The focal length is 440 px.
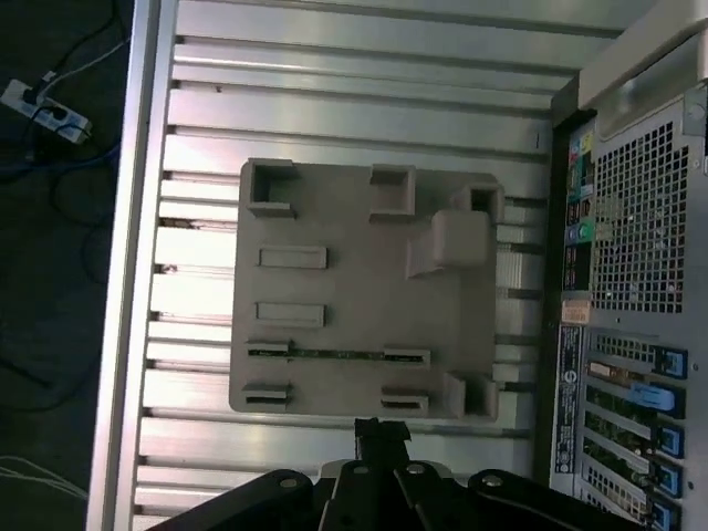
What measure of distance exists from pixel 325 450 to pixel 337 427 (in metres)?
0.022

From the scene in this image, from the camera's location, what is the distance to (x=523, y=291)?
1.225ft

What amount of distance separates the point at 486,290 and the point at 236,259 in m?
0.209

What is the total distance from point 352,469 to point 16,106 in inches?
56.67

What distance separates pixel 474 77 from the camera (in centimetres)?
37.9

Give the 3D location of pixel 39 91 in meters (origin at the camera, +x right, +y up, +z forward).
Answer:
(-0.828, 0.478, 1.146)

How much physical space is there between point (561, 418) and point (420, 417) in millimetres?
113

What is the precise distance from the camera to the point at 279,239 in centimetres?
36.0

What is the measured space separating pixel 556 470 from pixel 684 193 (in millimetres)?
233

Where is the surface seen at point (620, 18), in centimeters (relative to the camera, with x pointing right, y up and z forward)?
(23.5, 22.3, 38.1)

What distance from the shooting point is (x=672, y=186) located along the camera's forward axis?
0.244m

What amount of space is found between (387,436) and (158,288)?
27.9 centimetres

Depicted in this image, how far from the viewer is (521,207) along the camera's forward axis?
0.378m

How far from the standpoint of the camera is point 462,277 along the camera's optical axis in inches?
14.39

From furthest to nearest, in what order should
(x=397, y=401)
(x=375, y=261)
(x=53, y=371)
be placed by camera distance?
(x=53, y=371), (x=375, y=261), (x=397, y=401)

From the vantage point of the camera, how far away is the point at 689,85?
0.233 meters

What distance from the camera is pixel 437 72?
0.379m

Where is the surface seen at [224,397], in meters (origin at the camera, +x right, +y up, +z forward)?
(-0.106, -0.104, 0.363)

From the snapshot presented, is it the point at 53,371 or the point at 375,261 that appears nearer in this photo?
the point at 375,261

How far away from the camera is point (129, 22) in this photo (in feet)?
3.953

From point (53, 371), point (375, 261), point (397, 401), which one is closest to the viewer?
point (397, 401)

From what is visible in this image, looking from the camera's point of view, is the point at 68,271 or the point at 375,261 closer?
the point at 375,261

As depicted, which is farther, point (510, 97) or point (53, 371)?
point (53, 371)
